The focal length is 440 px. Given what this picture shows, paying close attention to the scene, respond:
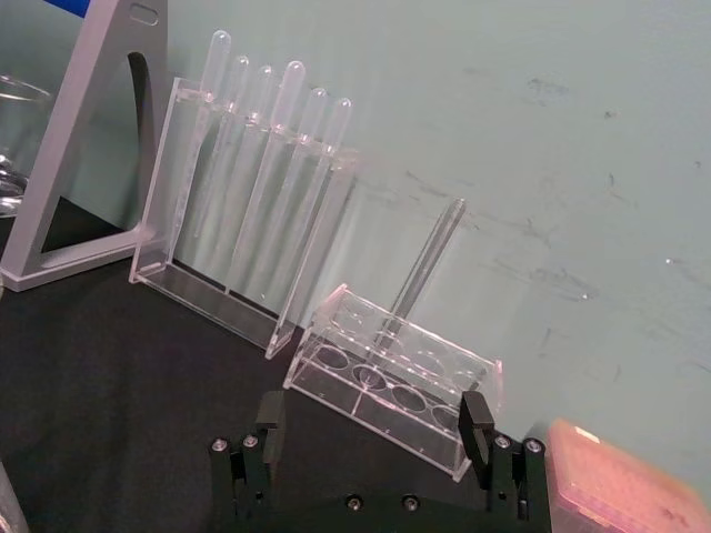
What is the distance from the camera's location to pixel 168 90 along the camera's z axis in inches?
15.22

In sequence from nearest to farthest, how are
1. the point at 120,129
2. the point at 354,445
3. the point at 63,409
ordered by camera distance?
the point at 63,409
the point at 354,445
the point at 120,129

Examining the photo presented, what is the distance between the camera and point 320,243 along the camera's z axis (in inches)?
15.16

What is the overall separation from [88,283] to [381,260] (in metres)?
0.257

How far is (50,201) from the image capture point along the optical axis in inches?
12.85

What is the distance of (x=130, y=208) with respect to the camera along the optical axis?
1.576 feet

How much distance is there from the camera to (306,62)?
0.379 m

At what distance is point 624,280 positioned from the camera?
0.344 meters

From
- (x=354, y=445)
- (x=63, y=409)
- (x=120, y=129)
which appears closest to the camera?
(x=63, y=409)

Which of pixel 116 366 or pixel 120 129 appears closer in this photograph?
pixel 116 366

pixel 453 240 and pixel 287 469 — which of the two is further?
pixel 453 240

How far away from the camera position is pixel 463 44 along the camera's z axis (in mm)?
337

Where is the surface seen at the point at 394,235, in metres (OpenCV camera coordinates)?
(0.038, -0.028, 0.394)

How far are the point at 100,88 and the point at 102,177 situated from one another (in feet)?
0.605

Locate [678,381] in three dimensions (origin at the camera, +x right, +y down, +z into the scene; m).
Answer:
(0.263, 0.093, 0.351)

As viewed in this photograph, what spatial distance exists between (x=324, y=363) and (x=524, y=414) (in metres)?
0.190

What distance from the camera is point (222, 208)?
16.98 inches

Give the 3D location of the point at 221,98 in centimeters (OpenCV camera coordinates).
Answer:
(-10.8, -13.9, 35.8)

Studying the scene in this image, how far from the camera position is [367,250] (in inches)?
15.98

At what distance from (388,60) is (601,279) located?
0.248 metres

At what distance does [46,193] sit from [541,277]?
15.46 inches

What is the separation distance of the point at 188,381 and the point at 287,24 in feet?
1.002

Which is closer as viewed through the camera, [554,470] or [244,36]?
[554,470]
